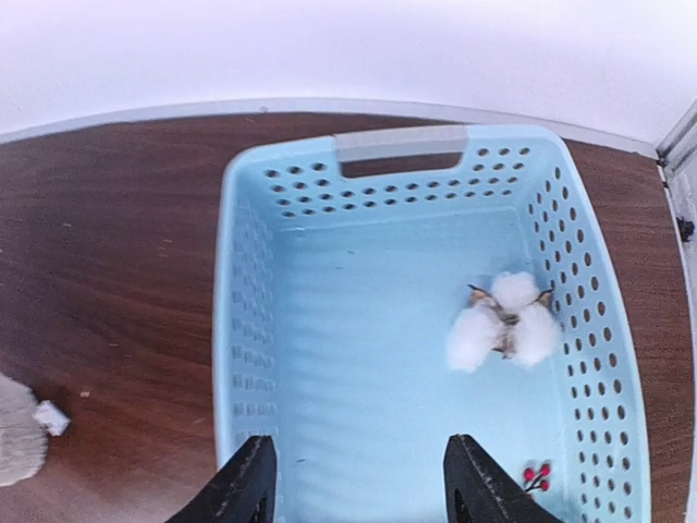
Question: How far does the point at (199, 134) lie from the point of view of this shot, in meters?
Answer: 0.330

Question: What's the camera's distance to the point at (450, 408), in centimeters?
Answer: 22.3

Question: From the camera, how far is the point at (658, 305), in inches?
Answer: 9.3

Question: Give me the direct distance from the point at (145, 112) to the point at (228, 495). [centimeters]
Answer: 42.8

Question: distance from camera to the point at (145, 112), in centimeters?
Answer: 36.0

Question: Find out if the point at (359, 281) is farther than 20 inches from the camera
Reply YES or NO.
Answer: NO.

